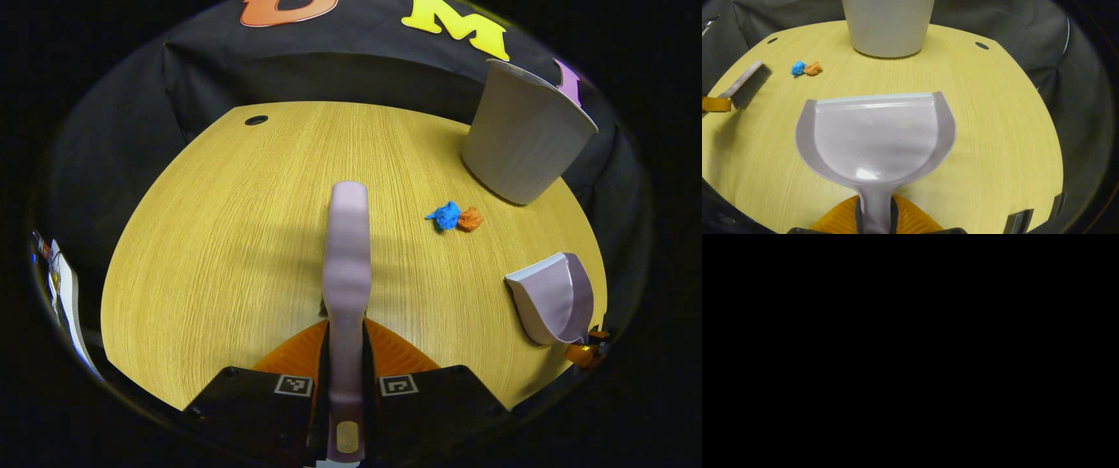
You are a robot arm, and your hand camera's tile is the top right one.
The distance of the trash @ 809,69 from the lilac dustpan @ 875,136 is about 8.8 in.
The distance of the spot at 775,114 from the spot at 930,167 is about 10.6 in.
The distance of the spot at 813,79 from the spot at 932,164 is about 11.0 in.
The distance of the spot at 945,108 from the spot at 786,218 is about 10.5 in.
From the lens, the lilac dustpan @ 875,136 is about 7.3 in away.
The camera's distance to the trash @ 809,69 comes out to 10.4 in.
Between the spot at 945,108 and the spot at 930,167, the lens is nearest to the spot at 930,167.
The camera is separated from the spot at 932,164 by 6.3 in.
